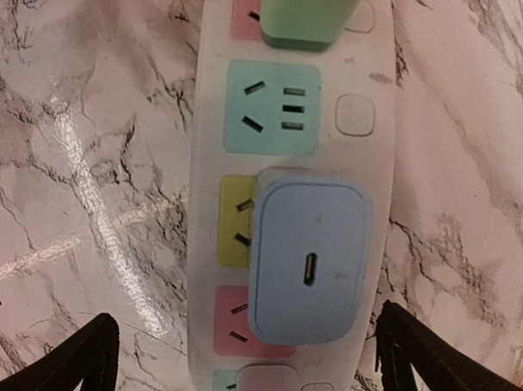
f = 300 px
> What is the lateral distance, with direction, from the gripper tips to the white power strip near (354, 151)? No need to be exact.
41 mm to the right, more or less.
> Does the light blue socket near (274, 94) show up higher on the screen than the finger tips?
Yes.
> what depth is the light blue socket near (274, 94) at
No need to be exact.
About 102 mm.
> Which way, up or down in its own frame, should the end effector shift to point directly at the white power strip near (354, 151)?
Move up.
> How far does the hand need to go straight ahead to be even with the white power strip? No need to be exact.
Around 36 mm forward.
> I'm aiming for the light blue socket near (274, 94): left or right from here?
That's right.
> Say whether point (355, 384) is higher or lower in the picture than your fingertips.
In the picture, point (355, 384) appears lower than the fingertips.
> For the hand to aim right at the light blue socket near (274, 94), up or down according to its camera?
Looks like up.
